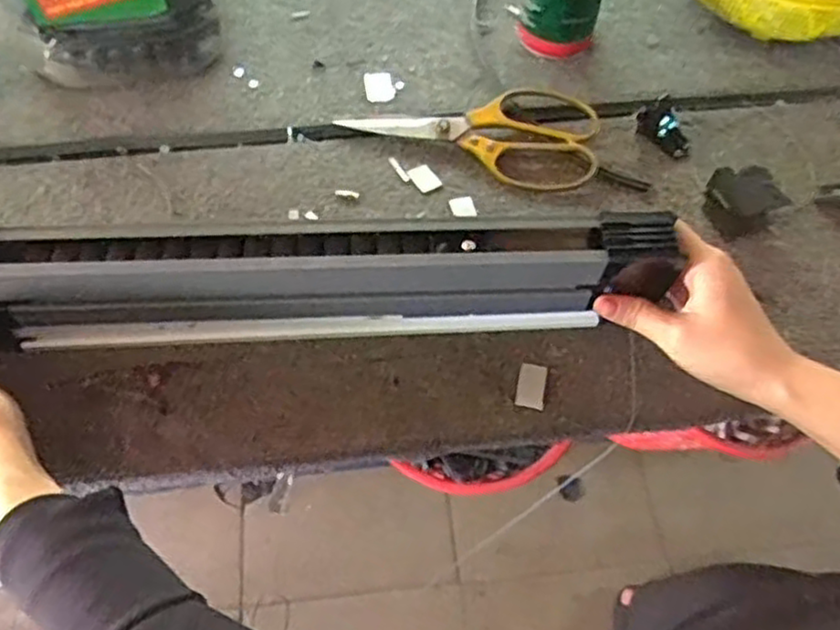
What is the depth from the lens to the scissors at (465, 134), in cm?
55.9
